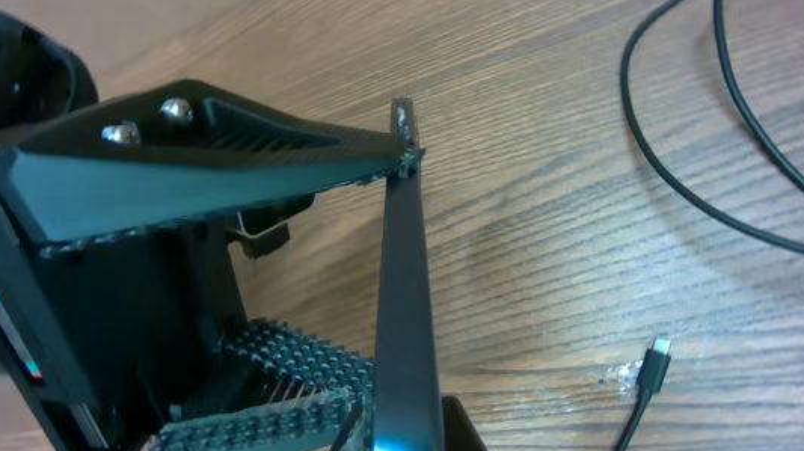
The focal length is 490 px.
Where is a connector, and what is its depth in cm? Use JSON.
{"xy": [655, 365], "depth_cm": 25.4}
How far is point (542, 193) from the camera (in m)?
0.308
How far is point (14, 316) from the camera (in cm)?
11.2
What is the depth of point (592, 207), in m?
0.293
